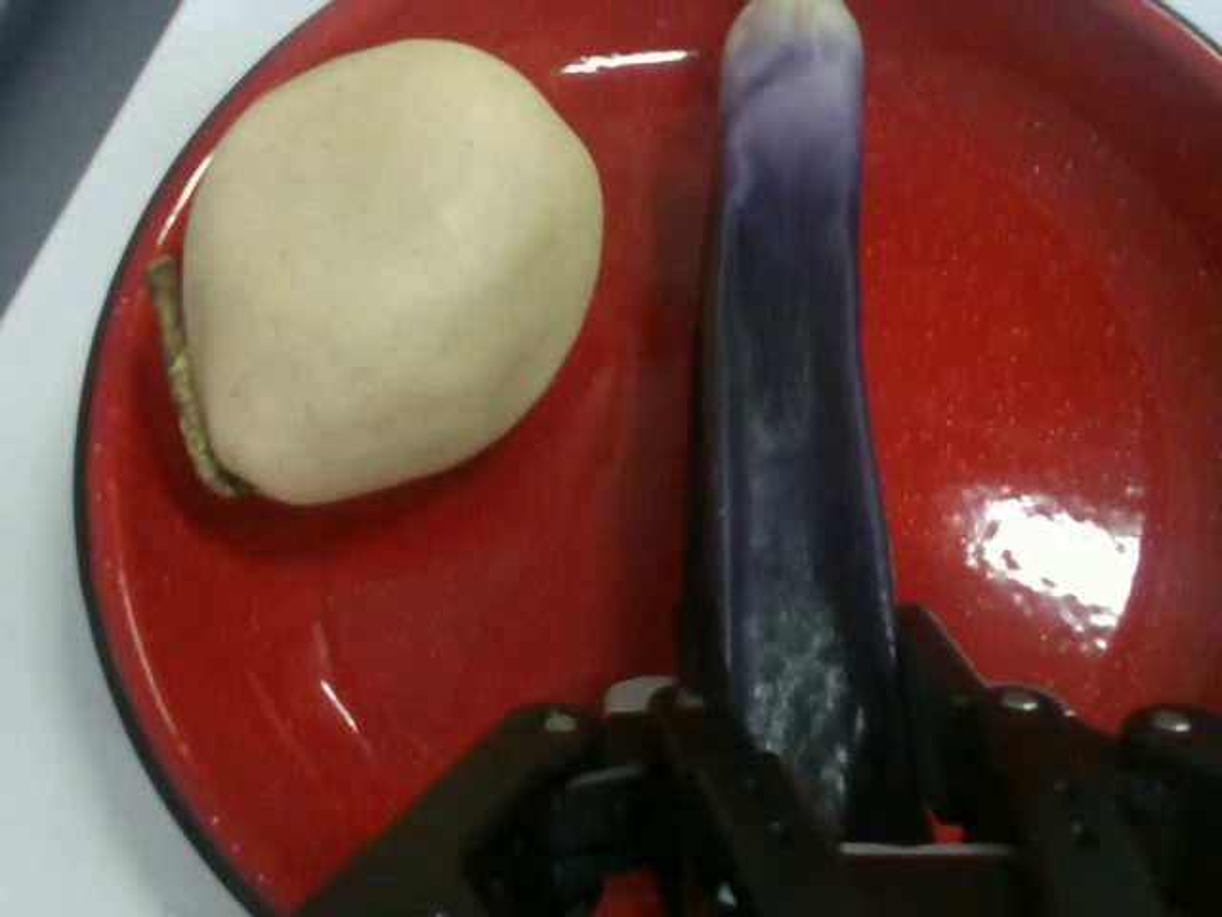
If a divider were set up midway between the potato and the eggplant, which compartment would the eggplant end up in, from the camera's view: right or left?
right
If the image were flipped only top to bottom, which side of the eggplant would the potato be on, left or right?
left
